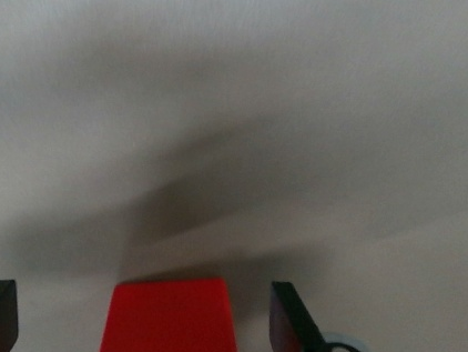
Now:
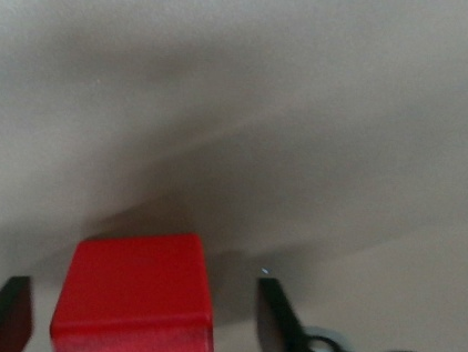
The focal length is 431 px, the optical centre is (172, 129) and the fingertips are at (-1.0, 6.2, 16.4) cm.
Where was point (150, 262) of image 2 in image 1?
[180, 306]
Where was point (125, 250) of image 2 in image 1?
[158, 293]
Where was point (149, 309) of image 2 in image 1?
out of view
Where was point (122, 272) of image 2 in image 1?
[156, 316]
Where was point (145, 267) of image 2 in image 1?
[177, 310]
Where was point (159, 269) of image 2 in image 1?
[189, 313]
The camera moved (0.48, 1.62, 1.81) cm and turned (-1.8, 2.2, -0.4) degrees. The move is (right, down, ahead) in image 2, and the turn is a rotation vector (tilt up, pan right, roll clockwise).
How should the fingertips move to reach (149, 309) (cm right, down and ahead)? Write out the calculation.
Same point in image 1: out of view, so can't triangulate
Depth by eye ~ 13.4 cm
Right of the camera = (x - centre x) * depth / focal length = (149 - 172) * 13.4 / 431 = -0.7 cm
Down from the camera = (y - centre y) * depth / focal length = (309 - 129) * 13.4 / 431 = 5.6 cm
From the fingertips = (right, down, depth) - fingertips = (-0.7, 5.6, 13.4) - (-1.0, 6.2, 16.4) = (0.3, -0.6, -3.0) cm
Between the fingers? maybe
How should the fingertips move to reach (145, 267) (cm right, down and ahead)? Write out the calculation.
Same point in image 1: (177, 310)
Lens distortion: small, but the point shifts too little to triangulate reliably
Depth by eye ~ 15.5 cm
Right of the camera = (x - centre x) * depth / focal length = (145 - 172) * 15.5 / 431 = -1.0 cm
Down from the camera = (y - centre y) * depth / focal length = (267 - 129) * 15.5 / 431 = 5.0 cm
From the fingertips = (right, down, depth) - fingertips = (-1.0, 5.0, 15.5) - (-1.0, 6.2, 16.4) = (0.0, -1.2, -0.9) cm
Between the fingers? maybe
